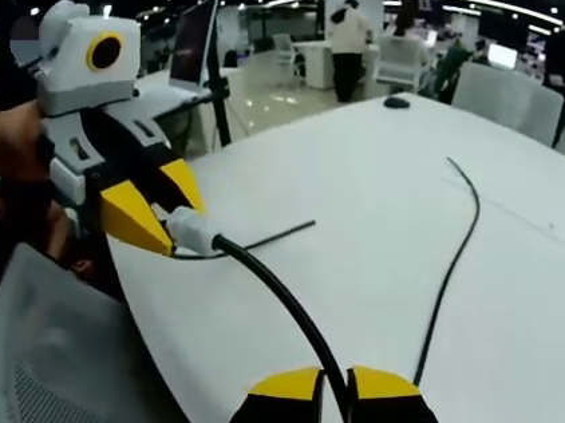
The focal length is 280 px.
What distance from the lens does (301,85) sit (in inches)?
167.81

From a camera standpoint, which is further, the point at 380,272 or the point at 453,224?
the point at 453,224

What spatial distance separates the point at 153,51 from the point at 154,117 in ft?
17.992

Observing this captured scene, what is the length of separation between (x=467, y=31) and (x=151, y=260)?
6.478 meters

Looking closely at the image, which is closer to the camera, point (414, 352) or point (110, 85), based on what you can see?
point (110, 85)

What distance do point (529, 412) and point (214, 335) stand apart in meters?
0.363

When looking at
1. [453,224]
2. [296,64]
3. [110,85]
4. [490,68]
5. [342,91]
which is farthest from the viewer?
[296,64]

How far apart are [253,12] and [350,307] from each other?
20.956ft

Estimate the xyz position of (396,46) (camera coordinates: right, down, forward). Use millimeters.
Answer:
(1084, -1713, 2356)

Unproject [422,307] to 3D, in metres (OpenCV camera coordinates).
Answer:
(0.162, 0.112, 0.289)

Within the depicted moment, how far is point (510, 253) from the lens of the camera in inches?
12.98

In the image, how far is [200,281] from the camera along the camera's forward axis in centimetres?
35.8

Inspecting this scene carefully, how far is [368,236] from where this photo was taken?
39.6 cm

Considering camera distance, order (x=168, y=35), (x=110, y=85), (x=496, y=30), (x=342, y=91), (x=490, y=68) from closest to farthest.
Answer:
1. (x=110, y=85)
2. (x=490, y=68)
3. (x=496, y=30)
4. (x=342, y=91)
5. (x=168, y=35)

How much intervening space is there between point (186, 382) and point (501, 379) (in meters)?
0.336

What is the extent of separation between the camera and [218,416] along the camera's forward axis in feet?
0.702

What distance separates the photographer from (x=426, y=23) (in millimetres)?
2573

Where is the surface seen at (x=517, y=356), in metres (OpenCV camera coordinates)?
(0.259, 0.163, 0.205)

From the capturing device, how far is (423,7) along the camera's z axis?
2.448m

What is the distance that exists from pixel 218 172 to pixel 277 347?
416mm

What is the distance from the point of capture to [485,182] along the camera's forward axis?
0.489 m

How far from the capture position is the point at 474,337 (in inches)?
9.47

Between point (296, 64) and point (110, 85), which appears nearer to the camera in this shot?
point (110, 85)
